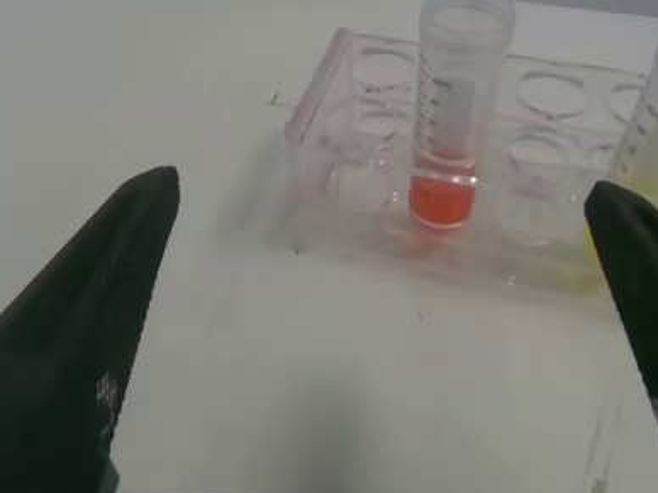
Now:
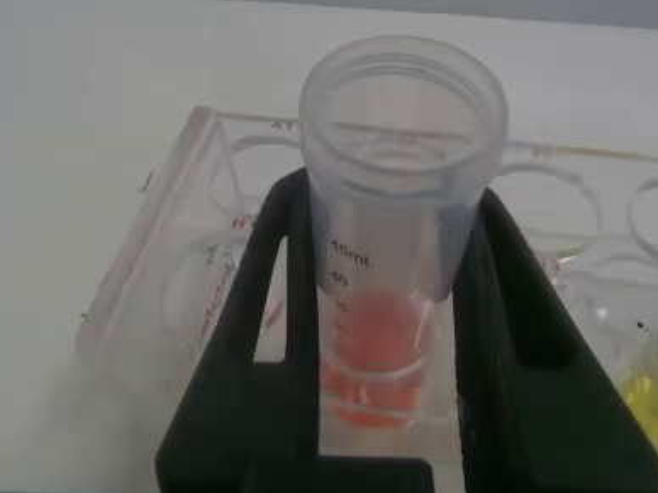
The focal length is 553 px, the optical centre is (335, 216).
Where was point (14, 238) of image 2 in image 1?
[183, 128]
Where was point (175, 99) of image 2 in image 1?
[292, 47]
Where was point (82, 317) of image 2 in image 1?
[235, 177]
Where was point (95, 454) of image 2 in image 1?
[251, 252]
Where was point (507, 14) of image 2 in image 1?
[547, 1]
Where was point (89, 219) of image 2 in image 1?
[235, 120]
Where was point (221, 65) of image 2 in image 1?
[325, 26]
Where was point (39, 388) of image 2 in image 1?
[210, 215]
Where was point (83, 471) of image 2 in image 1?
[243, 260]
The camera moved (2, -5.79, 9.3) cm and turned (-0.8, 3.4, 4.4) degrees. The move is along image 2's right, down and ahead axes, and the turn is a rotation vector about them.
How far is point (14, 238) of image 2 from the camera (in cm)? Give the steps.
In image 1: (183, 128)
Lens distortion: small
Corrected for the turn = (183, 128) rotated by (0.8, -3.4, -4.4) degrees = (140, 132)
Parallax in x = 140 - 14 = 126 px
Pixels from centre = 140 - 335 = -195 px
Depth = (focal length * move right - pixels from centre * move ahead) / parallax = (553 * 2 - (-195) * 9.3) / 126 = (1106 - (-1813.5)) / 126 = 2919.5 / 126 = 23.2 cm
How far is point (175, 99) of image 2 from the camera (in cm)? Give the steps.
In image 1: (292, 47)
Lens distortion: small
Corrected for the turn = (292, 47) rotated by (0.8, -3.4, -4.4) degrees = (245, 42)
Parallax in x = 245 - 175 = 70 px
Pixels from centre = 245 - 335 = -90 px
Depth = (focal length * move right - pixels from centre * move ahead) / parallax = (553 * 2 - (-90) * 9.3) / 70 = (1106 - (-837)) / 70 = 1943 / 70 = 27.8 cm
